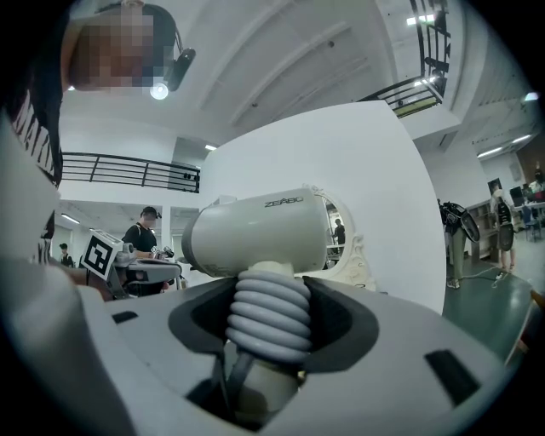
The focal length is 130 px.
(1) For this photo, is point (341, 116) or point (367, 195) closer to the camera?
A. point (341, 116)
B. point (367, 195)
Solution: B
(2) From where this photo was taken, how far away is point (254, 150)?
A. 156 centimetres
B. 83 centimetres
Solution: A
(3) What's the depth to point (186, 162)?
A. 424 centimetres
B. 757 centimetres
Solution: A
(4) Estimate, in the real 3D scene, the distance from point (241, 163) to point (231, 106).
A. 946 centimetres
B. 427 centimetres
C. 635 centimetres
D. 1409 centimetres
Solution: B
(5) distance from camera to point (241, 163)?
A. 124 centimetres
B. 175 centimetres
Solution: B
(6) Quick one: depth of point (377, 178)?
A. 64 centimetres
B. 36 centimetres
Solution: A
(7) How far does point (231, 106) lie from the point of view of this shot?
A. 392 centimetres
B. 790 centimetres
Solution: A
